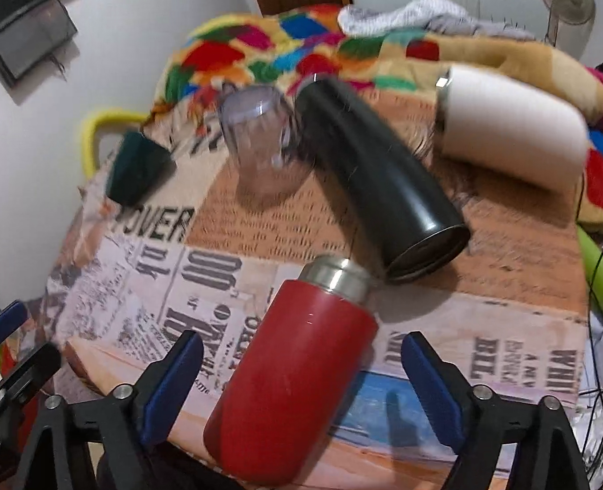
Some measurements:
Question: How far into the scene is the black flask near (378, 173), counting from the camera (centimeters)? Number only.
Answer: 15.3

Question: Not the pixel distance, the real one: how far is the black flask near (378, 173) from the dark green cup near (134, 173) (centimeters)? Number only.
Answer: 28.0

Question: What's the z-distance of the spot at (513, 226) from the camera (centimeters)? Number only.
Answer: 17.1

Question: Please identify which of the red cup near (294, 377) and the white flask near (512, 124) is nearest the camera.
Answer: red cup

